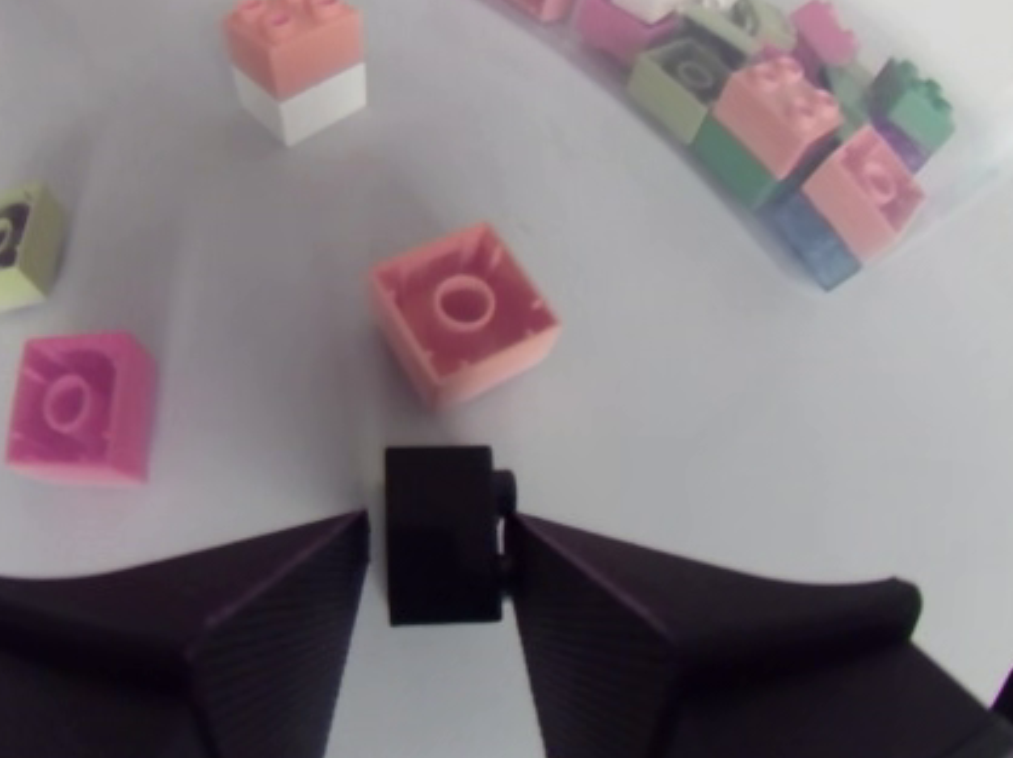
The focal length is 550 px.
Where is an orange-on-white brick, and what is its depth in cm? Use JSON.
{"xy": [296, 59], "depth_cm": 13.2}
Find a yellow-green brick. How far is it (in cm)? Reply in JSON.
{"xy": [8, 245], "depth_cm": 11.6}
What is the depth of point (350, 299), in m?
0.14
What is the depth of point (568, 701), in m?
0.07
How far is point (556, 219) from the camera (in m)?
0.15
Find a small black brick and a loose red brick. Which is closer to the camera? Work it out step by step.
Small black brick: at (444, 533), depth ≈ 9.7 cm
Loose red brick: at (466, 316), depth ≈ 12.2 cm
Compare the depths: 9.7 < 12.2
Closer: small black brick
